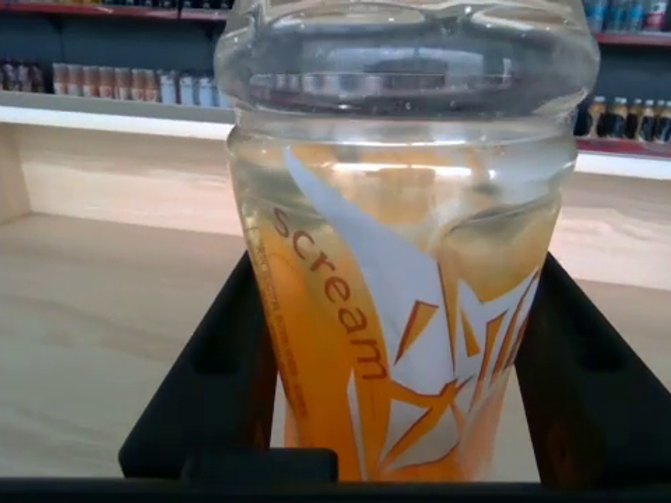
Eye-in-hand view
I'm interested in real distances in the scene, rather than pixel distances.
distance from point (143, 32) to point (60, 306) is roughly 2.13 metres
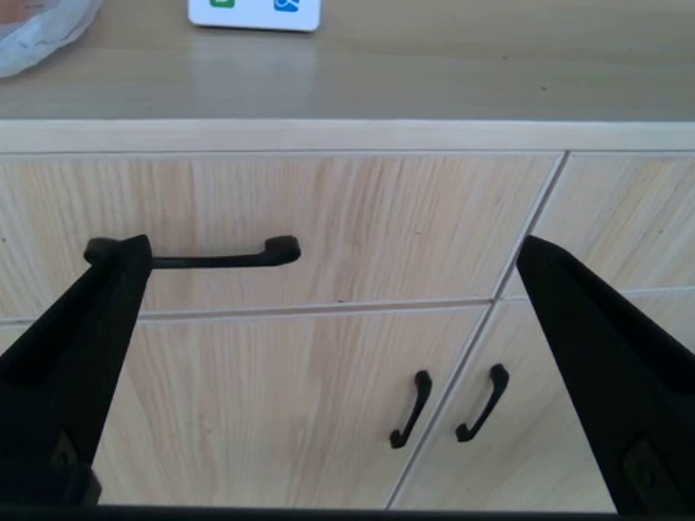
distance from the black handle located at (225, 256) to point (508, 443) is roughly 0.45 metres
